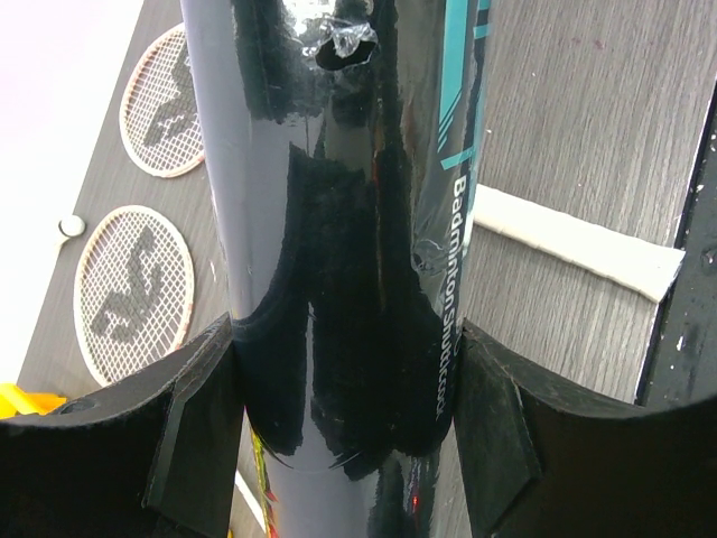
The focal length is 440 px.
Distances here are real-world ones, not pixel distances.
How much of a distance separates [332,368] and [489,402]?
3.6 cm

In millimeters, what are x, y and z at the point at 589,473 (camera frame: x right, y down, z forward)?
(30, 27, 57)

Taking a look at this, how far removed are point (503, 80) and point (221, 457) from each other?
32.1 cm

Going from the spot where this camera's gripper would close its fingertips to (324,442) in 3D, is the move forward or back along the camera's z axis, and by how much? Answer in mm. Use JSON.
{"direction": "back", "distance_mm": 38}

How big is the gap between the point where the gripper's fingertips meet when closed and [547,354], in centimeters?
17.7

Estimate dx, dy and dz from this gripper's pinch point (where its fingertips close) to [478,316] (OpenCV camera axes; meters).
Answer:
(0.085, 0.013, 0.152)

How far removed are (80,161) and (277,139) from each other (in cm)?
70.0

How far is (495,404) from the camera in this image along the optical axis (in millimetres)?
93

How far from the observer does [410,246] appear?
8.9 cm

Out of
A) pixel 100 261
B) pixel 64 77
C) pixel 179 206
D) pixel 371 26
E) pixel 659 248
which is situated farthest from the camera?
pixel 64 77

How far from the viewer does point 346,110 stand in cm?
7.4

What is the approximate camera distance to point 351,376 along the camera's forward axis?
0.10 metres

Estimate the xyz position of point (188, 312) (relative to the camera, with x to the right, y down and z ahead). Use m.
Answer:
(-0.174, 0.041, 0.446)

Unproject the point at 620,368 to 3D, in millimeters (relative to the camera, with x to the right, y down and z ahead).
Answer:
(151, 56, 253)

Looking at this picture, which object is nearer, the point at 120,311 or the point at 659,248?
the point at 659,248

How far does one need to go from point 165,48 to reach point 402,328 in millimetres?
629

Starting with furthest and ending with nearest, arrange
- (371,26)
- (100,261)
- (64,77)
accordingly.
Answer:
(64,77), (100,261), (371,26)

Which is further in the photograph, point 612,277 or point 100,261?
point 100,261

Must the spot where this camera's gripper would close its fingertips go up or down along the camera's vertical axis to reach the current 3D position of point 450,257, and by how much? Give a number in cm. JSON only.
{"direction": "up", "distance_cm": 2.1}

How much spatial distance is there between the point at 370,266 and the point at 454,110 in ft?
0.11

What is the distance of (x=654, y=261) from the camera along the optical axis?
237mm

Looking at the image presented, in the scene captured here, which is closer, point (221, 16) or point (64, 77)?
point (221, 16)

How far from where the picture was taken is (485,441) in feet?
0.33

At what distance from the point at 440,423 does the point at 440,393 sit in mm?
12

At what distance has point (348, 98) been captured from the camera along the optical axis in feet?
0.24

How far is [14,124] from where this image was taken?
0.57 metres

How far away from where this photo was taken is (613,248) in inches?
9.84
